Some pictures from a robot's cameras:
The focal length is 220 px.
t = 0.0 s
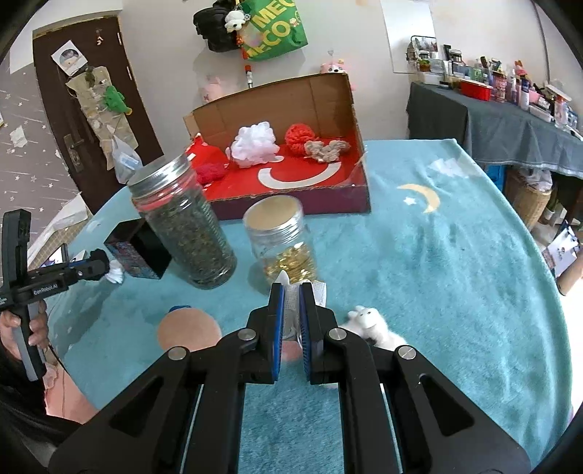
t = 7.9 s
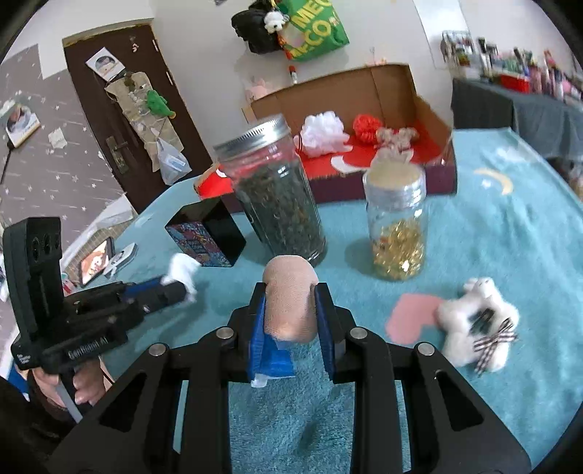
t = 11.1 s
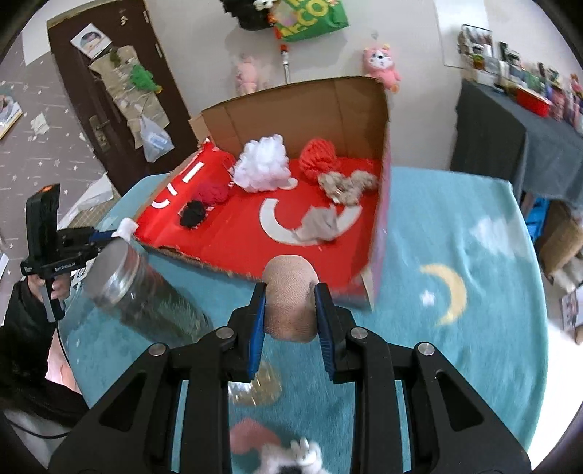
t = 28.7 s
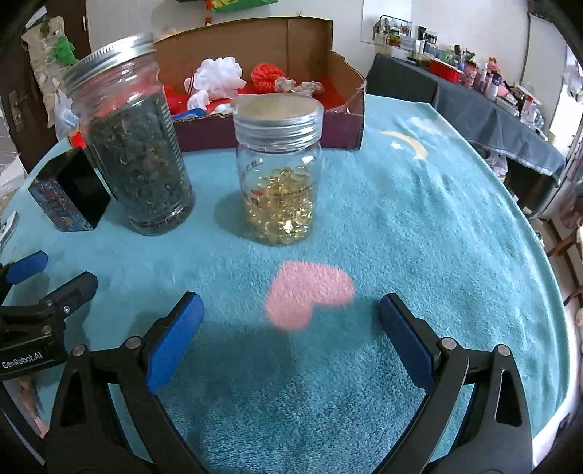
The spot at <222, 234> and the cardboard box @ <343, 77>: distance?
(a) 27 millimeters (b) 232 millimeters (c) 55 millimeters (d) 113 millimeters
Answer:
b
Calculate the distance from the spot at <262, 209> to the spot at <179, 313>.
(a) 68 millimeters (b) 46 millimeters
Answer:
a
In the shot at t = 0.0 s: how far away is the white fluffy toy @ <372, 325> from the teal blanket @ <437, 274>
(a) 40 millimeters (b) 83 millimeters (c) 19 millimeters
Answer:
b
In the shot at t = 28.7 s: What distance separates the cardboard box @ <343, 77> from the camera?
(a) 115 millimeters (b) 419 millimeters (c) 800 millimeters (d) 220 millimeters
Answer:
d
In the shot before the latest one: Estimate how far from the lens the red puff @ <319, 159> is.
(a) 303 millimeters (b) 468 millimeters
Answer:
a
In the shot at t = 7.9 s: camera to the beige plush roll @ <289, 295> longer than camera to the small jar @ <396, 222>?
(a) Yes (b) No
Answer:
b
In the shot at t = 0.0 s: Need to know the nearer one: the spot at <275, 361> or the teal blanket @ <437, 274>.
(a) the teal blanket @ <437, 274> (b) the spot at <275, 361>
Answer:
b
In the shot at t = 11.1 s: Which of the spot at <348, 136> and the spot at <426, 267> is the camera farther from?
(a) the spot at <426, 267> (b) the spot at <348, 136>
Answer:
b
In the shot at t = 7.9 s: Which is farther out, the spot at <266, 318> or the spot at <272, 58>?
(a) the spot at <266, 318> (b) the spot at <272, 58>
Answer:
b
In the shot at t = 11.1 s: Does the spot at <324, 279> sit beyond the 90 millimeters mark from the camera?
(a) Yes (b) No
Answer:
a
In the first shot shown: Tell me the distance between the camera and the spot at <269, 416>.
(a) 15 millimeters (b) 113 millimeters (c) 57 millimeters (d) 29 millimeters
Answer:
b
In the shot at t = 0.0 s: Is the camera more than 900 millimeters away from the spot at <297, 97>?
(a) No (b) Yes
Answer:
a
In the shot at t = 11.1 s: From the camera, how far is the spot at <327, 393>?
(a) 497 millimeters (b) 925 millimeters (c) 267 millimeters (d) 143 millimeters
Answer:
d
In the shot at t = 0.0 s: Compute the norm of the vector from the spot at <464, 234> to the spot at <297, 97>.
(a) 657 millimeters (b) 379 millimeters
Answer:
b
